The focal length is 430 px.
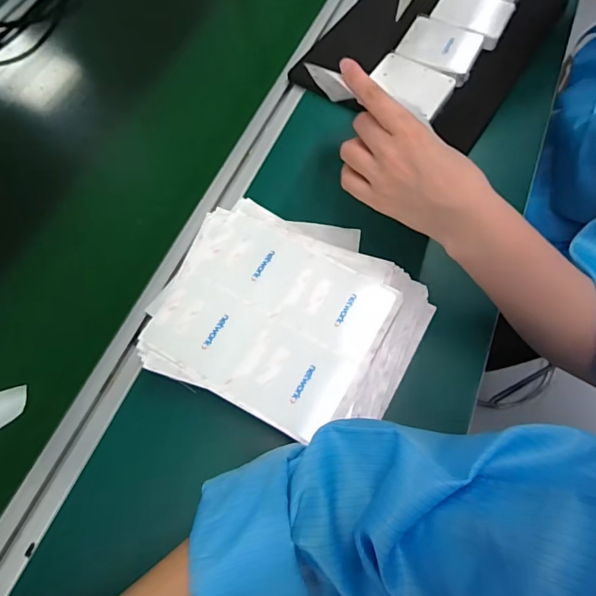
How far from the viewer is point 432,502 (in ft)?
0.787

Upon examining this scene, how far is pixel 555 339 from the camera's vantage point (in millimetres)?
342

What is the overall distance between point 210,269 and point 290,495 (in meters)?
0.226

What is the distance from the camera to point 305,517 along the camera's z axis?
0.258 m

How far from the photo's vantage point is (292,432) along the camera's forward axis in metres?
0.347

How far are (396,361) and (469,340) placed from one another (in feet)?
0.259

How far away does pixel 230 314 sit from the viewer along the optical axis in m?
0.394

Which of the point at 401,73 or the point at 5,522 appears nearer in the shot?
the point at 5,522

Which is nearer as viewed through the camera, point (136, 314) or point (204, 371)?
point (204, 371)

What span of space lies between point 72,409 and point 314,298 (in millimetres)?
243

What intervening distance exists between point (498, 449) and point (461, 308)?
18.8 cm

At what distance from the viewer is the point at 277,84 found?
22.33 inches

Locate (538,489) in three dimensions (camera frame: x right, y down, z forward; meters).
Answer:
(0.125, 0.100, 0.224)

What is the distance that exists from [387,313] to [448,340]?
7.1 cm

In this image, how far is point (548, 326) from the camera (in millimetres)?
338

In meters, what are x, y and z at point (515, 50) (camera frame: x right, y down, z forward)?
(0.327, -0.372, 0.645)

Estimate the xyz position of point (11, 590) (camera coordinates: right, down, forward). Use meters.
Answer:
(-0.222, 0.227, 0.334)

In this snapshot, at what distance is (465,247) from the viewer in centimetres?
34.0

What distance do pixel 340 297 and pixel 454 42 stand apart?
399mm

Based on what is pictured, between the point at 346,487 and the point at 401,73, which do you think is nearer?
the point at 346,487

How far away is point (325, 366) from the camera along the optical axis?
1.221ft

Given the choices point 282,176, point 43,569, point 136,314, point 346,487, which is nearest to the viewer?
point 346,487

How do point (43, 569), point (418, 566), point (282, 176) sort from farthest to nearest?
point (282, 176)
point (43, 569)
point (418, 566)
